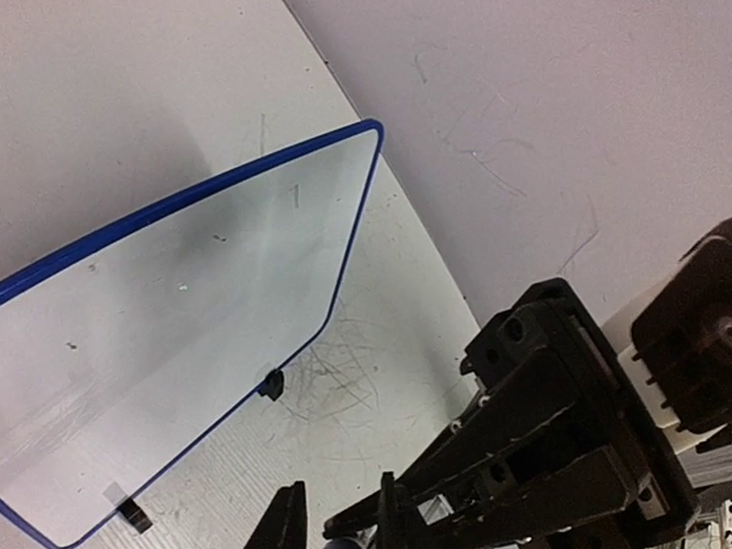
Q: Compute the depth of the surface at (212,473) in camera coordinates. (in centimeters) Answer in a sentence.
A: The depth of the surface at (212,473) is 31.8 cm.
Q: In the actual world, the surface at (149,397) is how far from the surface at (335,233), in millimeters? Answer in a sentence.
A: The vector from the surface at (149,397) to the surface at (335,233) has a length of 168 mm.
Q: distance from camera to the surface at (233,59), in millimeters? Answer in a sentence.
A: The distance between the lens and the surface at (233,59) is 496 mm.
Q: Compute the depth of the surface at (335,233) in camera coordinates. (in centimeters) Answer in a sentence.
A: The range from the camera to the surface at (335,233) is 31.6 cm.
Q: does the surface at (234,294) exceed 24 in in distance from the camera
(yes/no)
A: no
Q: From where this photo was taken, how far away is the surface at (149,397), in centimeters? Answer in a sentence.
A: The depth of the surface at (149,397) is 21.5 cm.
